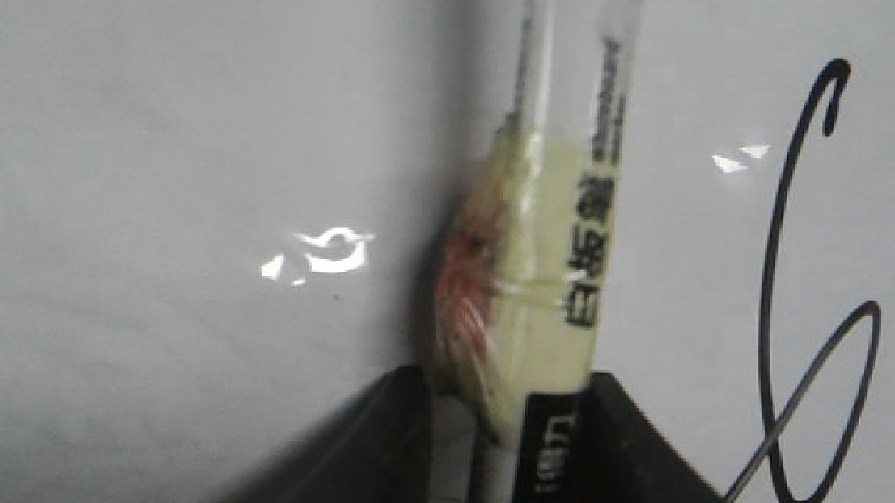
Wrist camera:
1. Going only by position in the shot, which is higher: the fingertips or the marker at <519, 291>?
the marker at <519, 291>
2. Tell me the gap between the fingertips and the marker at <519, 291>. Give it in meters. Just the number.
0.035
